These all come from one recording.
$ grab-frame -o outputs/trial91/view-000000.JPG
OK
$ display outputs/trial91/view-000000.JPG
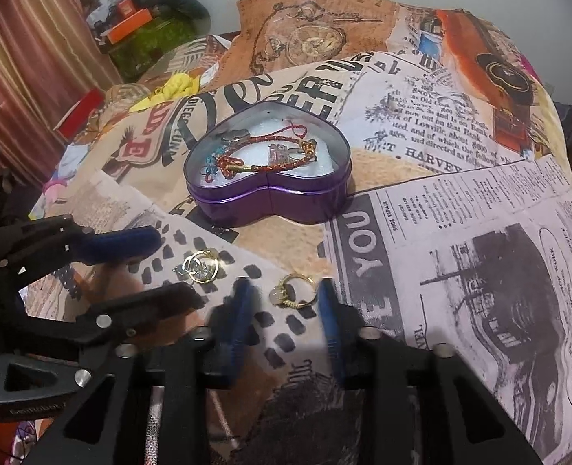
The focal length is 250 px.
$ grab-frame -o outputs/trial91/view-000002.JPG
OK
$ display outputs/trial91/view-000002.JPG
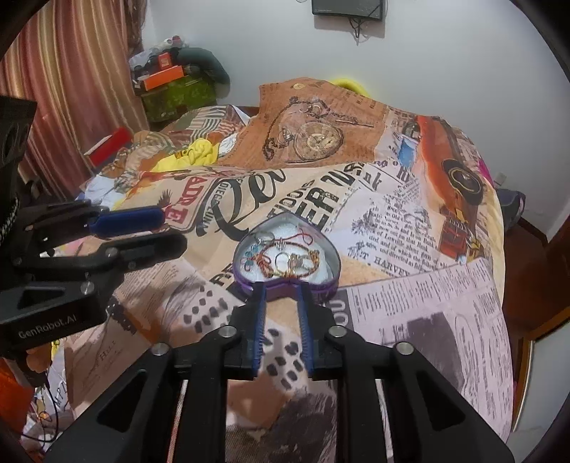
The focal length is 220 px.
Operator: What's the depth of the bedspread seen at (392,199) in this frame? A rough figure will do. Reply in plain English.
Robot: That's 29 cm.
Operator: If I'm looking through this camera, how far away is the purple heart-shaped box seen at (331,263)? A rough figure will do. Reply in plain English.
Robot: I'd estimate 20 cm.
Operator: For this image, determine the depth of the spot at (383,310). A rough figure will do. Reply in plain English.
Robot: Roughly 19 cm from the viewpoint.
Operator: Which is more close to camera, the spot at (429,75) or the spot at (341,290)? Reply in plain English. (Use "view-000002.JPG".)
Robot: the spot at (341,290)
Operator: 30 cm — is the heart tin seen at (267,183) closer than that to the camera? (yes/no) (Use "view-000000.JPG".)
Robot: yes
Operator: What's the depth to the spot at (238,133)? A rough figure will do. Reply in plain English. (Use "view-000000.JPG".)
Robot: It's 17 cm away.
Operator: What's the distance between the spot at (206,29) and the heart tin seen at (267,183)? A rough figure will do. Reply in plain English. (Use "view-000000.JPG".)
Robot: ~180 cm
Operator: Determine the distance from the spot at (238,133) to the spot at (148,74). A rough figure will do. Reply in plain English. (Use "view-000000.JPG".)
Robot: About 109 cm.
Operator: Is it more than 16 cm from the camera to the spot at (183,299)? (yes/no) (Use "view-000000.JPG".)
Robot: no
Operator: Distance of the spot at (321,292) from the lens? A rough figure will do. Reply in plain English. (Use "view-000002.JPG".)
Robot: The depth is 19 cm.
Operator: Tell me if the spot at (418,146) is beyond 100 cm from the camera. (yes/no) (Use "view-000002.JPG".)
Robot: no
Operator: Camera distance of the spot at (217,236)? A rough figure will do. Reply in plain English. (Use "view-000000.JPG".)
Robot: Its depth is about 15 cm.
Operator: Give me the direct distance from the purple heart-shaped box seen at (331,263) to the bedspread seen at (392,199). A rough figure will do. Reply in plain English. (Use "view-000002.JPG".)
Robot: Roughly 16 cm.
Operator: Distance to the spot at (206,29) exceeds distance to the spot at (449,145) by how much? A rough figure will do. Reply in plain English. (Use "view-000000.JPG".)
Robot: 105 cm.
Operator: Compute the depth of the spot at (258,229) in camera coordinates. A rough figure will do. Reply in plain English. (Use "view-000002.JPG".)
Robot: It's roughly 23 cm from the lens.
